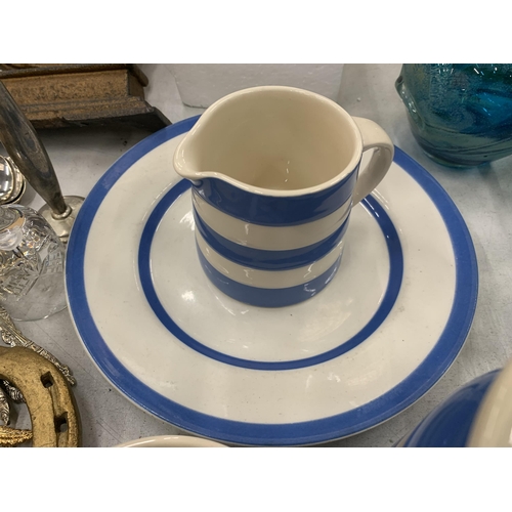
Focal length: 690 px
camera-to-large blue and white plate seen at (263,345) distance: 42.8 cm
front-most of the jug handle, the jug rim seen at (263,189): the jug rim
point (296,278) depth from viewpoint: 41.9 cm
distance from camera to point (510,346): 46.8 cm
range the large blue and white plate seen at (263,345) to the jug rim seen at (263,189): 11.2 cm
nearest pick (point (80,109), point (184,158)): point (184,158)
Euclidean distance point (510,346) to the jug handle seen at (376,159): 16.1 cm
